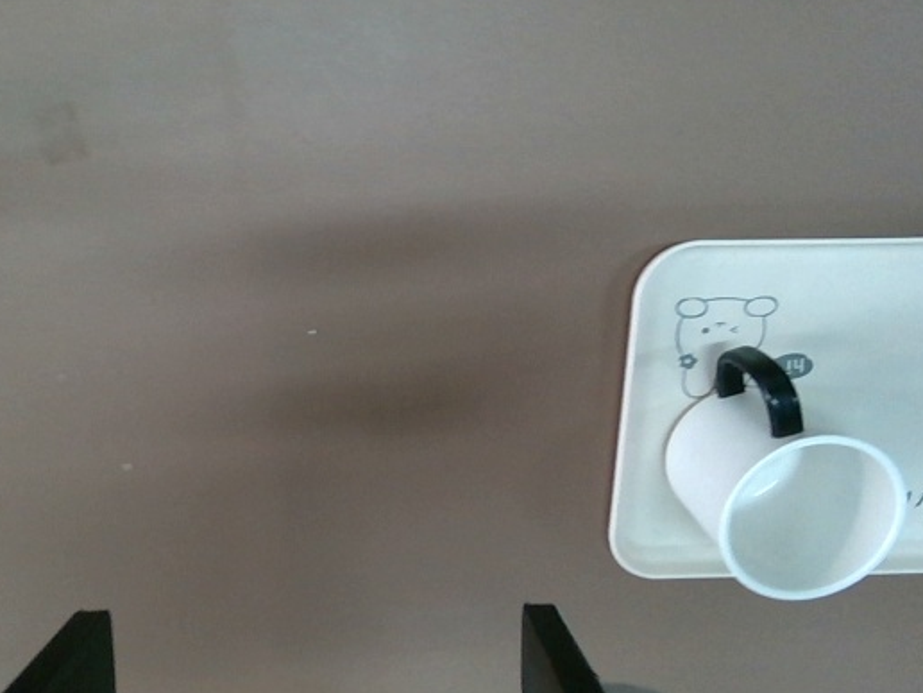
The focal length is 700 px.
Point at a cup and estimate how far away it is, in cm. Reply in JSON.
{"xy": [780, 504], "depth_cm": 43.1}
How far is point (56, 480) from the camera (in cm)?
43.4
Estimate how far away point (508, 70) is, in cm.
36.5
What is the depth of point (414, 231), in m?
0.39
